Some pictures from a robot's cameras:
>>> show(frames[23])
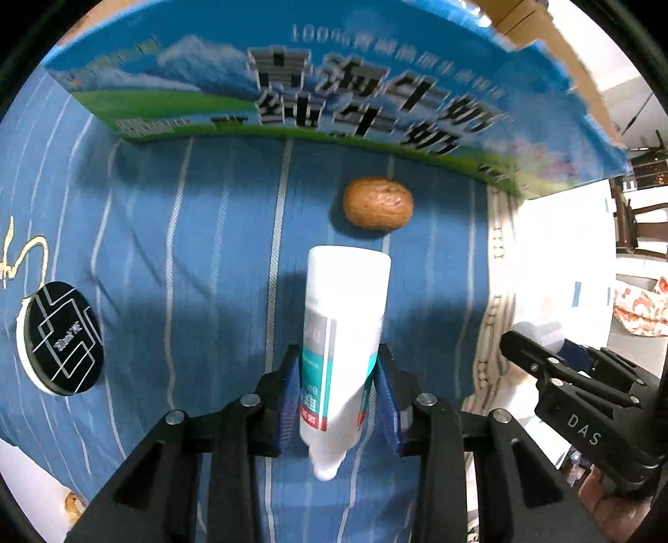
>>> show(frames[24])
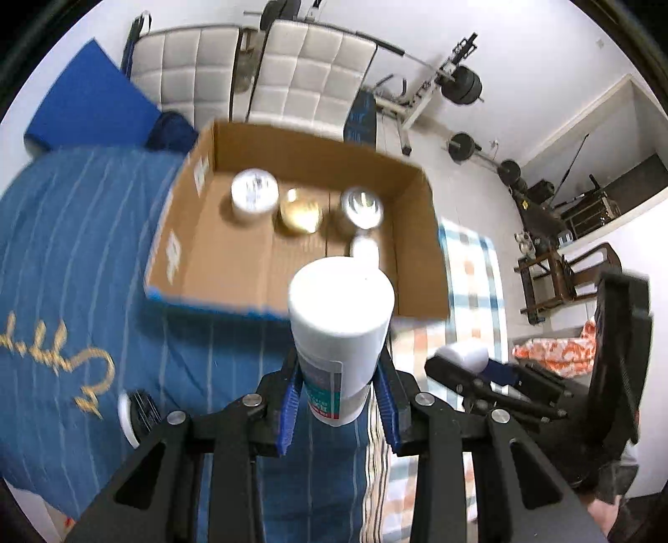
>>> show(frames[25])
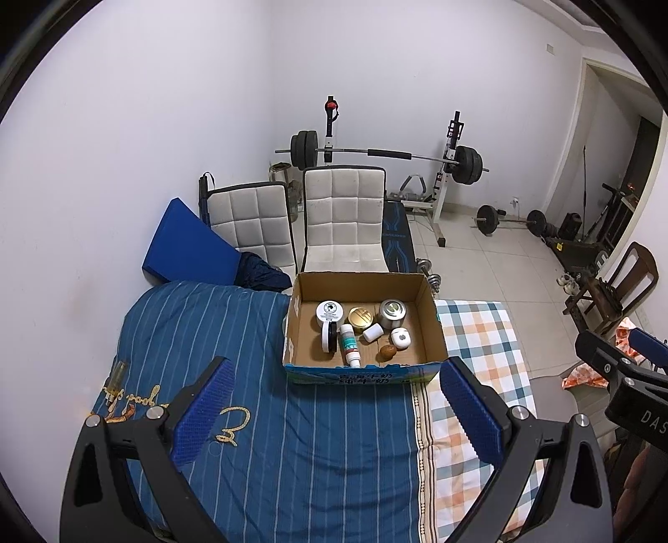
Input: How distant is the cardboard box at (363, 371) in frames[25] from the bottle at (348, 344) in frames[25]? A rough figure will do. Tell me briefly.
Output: Around 11 cm, point to point.
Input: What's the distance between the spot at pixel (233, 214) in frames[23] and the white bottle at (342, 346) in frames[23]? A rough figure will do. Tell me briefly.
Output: About 9 cm.
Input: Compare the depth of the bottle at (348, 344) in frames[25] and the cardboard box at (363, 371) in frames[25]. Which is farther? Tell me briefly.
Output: The bottle is more distant.
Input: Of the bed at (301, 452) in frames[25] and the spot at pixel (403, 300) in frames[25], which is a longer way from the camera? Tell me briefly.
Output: That would be the spot at pixel (403, 300) in frames[25].
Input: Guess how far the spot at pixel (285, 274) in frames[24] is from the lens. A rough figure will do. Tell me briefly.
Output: Approximately 35 cm.
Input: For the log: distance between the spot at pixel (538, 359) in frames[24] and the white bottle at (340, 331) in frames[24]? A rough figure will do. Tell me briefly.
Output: Looks like 114 cm.
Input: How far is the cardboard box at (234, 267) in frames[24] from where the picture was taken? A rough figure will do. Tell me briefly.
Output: I'd say 32 cm.
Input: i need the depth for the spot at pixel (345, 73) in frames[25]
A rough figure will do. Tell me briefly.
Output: The spot at pixel (345, 73) in frames[25] sits about 144 cm away.
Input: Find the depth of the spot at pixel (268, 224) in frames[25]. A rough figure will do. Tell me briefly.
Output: 108 cm from the camera.
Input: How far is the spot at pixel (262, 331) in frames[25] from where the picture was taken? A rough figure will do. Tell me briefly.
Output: Somewhere near 62 cm.
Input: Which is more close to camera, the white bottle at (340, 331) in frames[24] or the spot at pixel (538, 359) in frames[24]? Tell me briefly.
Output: Pretty sure it's the white bottle at (340, 331) in frames[24].
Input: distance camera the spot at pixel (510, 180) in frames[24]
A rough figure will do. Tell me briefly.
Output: About 210 cm from the camera.
